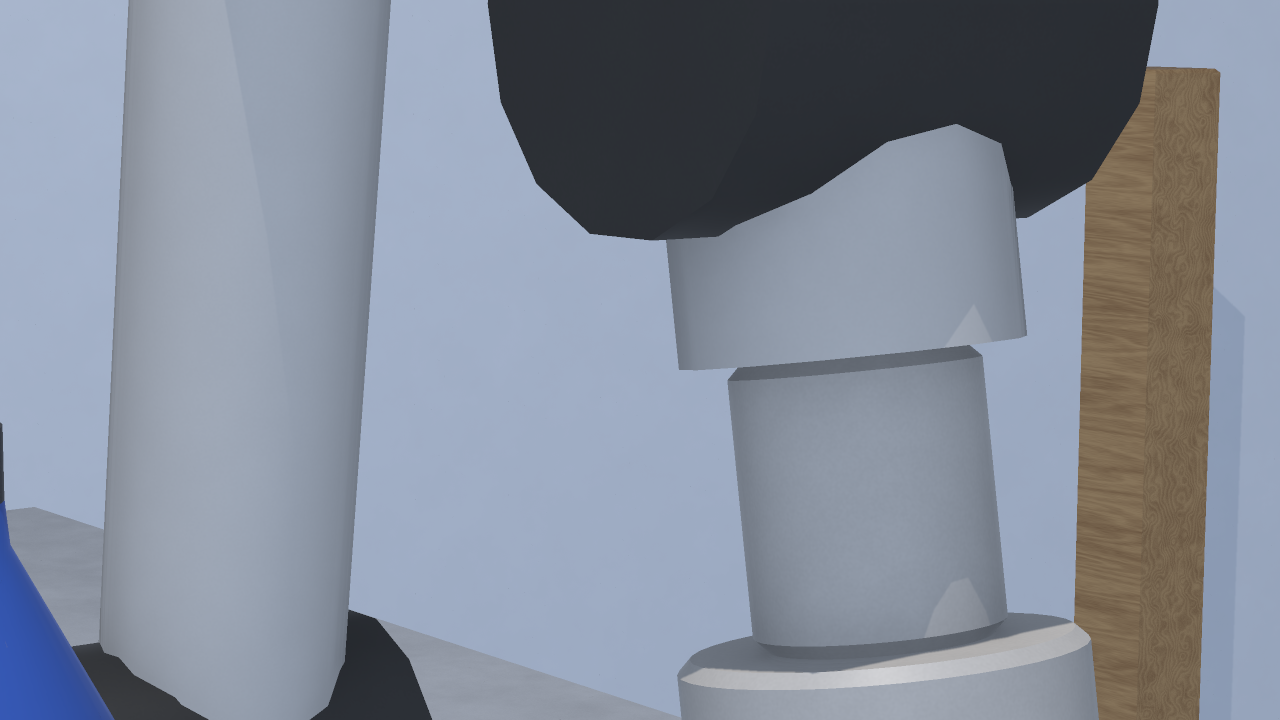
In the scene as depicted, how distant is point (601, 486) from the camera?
9.783ft

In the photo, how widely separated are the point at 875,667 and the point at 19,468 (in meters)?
2.382

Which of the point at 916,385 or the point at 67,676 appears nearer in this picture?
the point at 916,385

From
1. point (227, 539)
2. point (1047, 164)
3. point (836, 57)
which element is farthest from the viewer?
point (227, 539)

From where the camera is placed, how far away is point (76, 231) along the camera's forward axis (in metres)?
2.789

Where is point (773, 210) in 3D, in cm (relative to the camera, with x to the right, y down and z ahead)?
(2.5, -2.8, 52.3)

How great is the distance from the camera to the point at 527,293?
2.931 meters

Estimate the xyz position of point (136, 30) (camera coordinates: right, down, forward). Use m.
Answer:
(-0.133, -0.087, 0.730)

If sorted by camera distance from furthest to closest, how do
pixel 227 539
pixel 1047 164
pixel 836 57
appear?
pixel 227 539 → pixel 1047 164 → pixel 836 57

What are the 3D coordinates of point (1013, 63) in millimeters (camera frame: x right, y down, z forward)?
(71, -56, 528)

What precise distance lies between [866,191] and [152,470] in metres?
0.294

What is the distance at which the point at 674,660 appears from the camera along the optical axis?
3.031 m

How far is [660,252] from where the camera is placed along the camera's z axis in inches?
116.80

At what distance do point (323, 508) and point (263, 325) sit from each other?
5.8cm

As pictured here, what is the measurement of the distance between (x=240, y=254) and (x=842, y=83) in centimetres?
26.7

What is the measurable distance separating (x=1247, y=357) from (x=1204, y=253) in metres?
0.417

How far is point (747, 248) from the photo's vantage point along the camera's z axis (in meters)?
0.526

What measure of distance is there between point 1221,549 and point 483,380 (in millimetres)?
904

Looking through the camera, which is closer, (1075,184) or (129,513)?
(1075,184)

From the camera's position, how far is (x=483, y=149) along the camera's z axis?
289.7 cm

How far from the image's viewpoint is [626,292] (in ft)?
9.717

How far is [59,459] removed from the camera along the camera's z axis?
2.814 meters
